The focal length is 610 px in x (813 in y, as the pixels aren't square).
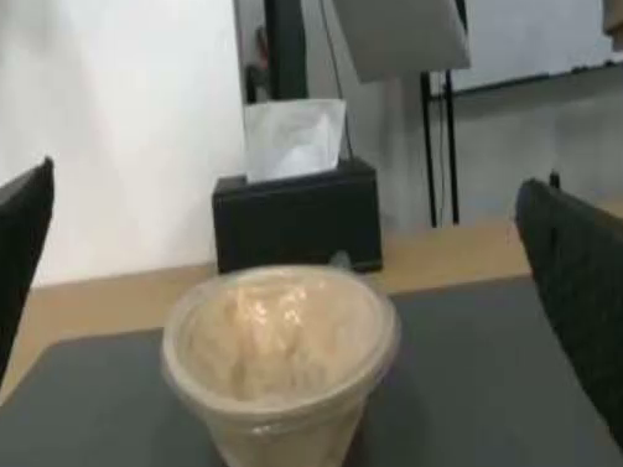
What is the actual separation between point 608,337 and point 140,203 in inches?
32.39

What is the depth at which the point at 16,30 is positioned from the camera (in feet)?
2.70

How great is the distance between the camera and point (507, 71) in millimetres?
2886

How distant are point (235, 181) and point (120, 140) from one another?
0.634 ft

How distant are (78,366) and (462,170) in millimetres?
2676

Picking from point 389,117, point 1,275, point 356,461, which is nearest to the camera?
point 1,275

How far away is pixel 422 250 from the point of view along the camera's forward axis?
2.690 ft

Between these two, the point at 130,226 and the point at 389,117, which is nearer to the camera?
the point at 130,226

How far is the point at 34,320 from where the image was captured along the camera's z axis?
731 mm

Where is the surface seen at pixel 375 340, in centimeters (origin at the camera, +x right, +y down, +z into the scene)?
(4.0, 5.1, 39.5)

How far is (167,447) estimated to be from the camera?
1.439ft

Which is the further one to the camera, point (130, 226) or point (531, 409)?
point (130, 226)

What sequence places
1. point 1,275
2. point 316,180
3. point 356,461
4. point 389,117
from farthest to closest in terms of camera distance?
point 389,117, point 316,180, point 356,461, point 1,275

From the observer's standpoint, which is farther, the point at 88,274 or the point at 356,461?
the point at 88,274

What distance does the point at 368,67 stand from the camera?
84.17 inches

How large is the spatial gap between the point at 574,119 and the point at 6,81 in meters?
2.81

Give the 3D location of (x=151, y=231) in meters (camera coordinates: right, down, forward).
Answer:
(-0.241, -0.002, 0.875)

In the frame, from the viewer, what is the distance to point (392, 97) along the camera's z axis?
293.9cm

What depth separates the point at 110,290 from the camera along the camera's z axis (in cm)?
81.3

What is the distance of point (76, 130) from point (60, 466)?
513 mm

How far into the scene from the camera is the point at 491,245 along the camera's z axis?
0.80 metres

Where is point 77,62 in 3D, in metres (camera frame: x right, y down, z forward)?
(-0.345, -0.188, 0.838)

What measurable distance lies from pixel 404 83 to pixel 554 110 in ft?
2.43
